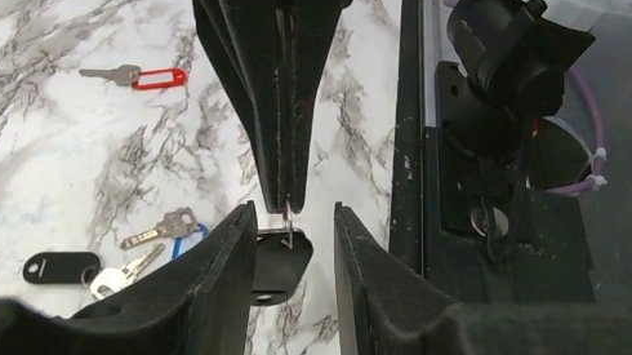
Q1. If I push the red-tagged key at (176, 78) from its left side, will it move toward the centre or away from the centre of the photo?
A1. toward the centre

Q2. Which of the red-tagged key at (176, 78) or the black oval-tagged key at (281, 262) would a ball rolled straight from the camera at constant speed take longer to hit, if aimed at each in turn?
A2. the red-tagged key

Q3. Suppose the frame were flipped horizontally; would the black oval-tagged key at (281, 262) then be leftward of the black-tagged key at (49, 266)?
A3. yes

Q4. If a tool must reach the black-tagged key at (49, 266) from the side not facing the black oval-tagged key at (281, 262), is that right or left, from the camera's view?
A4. left

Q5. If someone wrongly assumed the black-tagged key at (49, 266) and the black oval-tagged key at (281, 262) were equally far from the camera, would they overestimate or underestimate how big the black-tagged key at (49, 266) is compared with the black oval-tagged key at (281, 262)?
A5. underestimate

